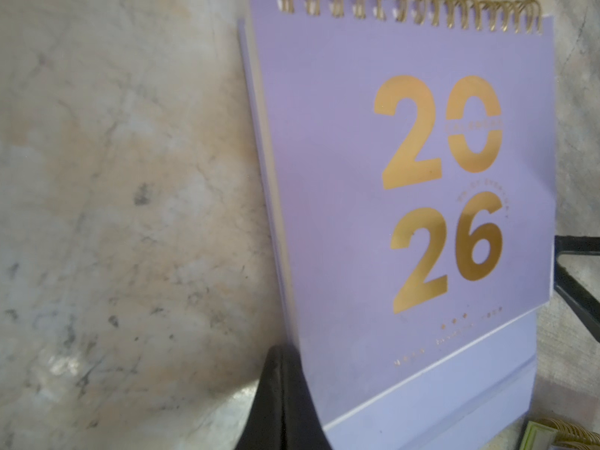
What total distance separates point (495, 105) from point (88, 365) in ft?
0.589

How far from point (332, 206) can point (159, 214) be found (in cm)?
5.7

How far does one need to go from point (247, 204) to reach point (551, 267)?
0.175 meters

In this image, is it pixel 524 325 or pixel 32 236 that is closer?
pixel 32 236

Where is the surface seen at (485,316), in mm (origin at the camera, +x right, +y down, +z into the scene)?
(93, 43, 135)

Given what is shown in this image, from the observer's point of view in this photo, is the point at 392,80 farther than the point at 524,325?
No

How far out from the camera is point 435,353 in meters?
0.125

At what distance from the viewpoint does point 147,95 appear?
0.228 ft

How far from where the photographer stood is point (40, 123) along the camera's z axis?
60mm

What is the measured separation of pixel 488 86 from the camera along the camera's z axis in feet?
0.372

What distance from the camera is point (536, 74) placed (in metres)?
0.136

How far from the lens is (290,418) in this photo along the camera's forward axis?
0.064 metres

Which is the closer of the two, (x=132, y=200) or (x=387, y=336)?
(x=132, y=200)

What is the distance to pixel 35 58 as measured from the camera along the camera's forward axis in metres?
0.058

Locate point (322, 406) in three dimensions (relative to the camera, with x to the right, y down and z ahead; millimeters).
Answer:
(9, 69, 104)

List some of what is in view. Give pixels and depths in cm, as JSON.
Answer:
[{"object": "tilted lavender calendar", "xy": [375, 194], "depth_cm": 9.7}]

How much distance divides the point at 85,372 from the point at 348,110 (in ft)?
0.370

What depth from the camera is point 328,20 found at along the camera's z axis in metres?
0.082
